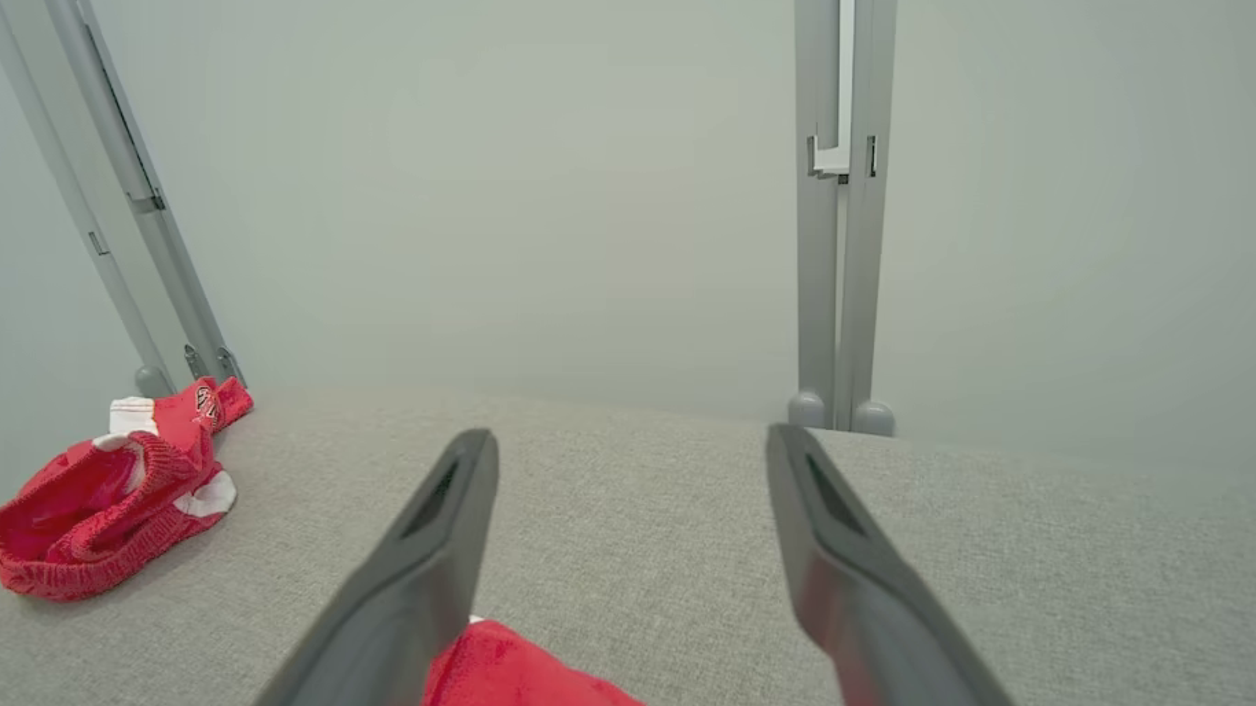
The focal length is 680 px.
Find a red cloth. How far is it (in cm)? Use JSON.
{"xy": [132, 491], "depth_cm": 38.8}
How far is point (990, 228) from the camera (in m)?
0.59
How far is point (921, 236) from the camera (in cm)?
61.9
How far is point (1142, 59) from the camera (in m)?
0.49
